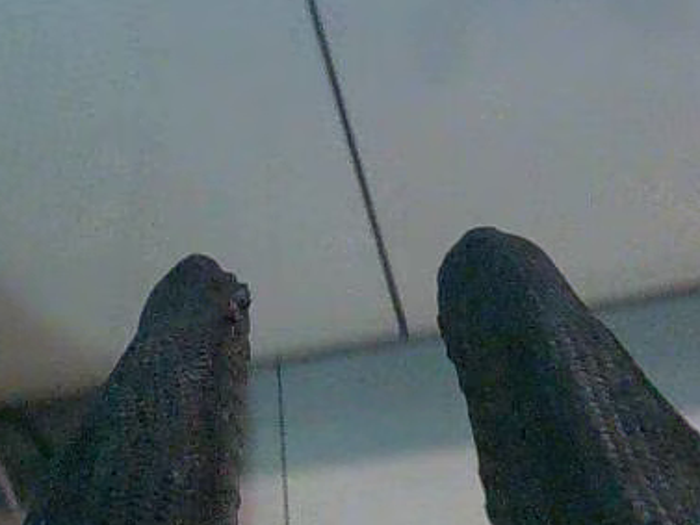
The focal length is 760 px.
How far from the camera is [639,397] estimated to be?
0.068m

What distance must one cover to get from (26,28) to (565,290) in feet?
1.186

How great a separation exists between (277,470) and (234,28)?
1.543 ft

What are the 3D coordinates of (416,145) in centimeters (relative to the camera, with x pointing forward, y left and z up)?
(48.3, -4.2, 7.4)

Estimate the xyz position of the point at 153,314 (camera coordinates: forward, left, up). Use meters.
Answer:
(0.088, 0.023, -0.006)

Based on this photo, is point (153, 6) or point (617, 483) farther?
point (153, 6)

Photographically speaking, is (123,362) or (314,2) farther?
(314,2)

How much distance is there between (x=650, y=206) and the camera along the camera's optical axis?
0.572 metres

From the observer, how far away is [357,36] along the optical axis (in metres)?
0.402

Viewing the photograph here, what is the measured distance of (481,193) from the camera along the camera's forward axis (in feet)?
1.750

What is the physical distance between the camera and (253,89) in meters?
0.424

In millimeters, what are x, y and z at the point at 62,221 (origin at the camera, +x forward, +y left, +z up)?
(502, 196, 28)

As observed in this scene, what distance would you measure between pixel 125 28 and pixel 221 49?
0.168 ft

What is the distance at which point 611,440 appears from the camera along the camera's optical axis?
6.5 centimetres

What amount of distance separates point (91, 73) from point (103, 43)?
0.022m

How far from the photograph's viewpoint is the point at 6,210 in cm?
48.5

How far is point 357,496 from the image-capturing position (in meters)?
0.700

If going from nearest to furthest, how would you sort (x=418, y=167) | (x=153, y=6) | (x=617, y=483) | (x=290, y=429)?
(x=617, y=483) < (x=153, y=6) < (x=418, y=167) < (x=290, y=429)

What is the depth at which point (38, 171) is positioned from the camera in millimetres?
458

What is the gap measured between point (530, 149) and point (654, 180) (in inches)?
4.28

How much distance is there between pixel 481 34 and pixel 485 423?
0.360m

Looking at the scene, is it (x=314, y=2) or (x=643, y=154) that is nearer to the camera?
(x=314, y=2)

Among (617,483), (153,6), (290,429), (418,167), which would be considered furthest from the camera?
(290,429)
